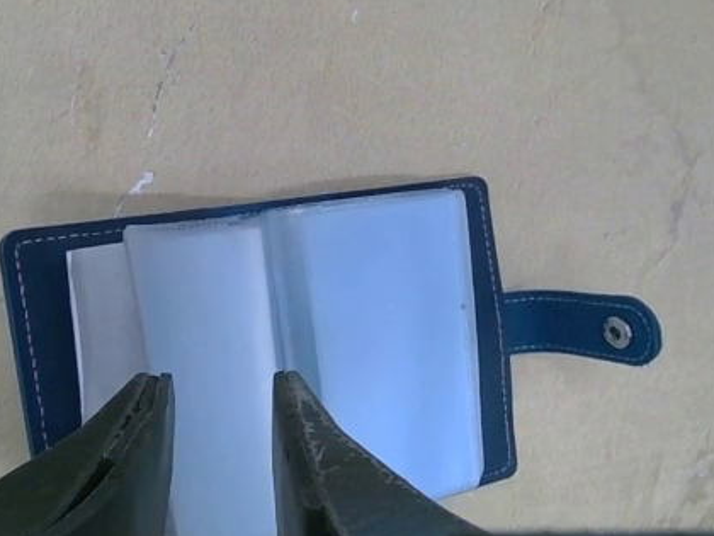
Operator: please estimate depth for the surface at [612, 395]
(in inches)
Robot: 11.2 in
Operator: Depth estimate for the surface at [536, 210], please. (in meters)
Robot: 0.266 m
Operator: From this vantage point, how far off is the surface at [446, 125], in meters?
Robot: 0.247 m
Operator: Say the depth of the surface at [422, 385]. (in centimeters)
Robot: 22.7 cm
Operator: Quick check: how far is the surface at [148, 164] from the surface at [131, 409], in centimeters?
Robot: 10.5 cm
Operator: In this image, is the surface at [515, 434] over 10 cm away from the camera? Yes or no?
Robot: Yes
